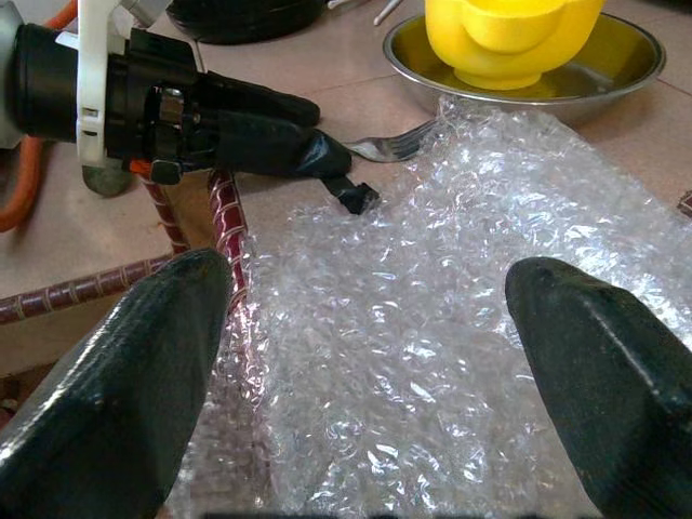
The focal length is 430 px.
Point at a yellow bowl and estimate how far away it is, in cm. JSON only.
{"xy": [498, 43], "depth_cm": 24.2}
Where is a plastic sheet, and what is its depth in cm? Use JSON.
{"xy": [373, 389], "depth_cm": 12.0}
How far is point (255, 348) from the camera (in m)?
0.143
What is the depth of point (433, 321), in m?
0.129
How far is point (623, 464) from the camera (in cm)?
6.3
